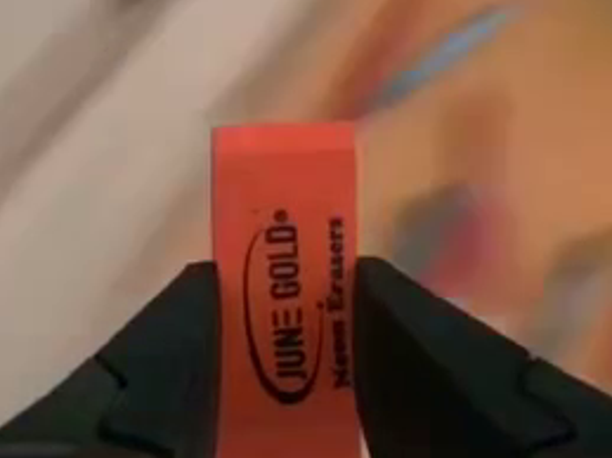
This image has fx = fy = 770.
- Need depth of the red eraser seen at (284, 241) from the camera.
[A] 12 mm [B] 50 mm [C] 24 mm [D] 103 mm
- D
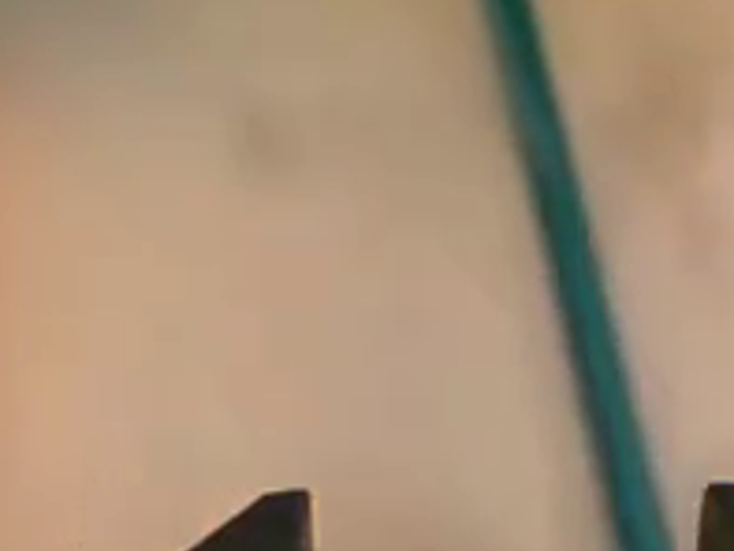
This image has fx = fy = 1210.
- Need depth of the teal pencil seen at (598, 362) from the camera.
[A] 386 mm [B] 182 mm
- B
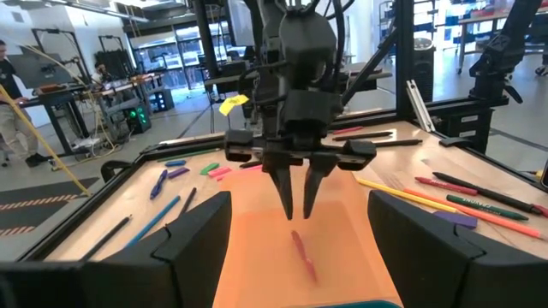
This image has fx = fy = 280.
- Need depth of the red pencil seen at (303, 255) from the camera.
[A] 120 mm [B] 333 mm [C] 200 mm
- B
